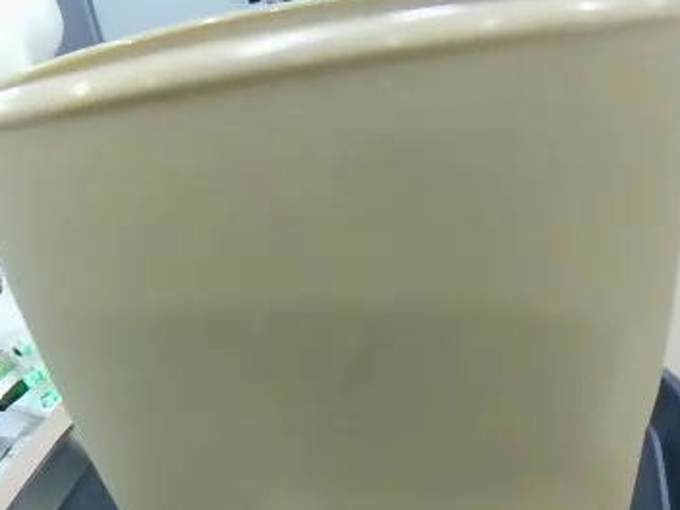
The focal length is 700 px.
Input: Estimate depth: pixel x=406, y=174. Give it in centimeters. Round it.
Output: approximately 5 centimeters
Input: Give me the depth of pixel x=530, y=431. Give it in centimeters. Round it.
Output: approximately 6 centimeters
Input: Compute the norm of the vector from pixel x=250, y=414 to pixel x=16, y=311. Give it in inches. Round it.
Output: approximately 24 inches
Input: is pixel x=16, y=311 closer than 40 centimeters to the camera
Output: no
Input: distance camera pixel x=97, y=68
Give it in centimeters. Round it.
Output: approximately 5 centimeters
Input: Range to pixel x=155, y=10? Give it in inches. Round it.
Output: approximately 153 inches
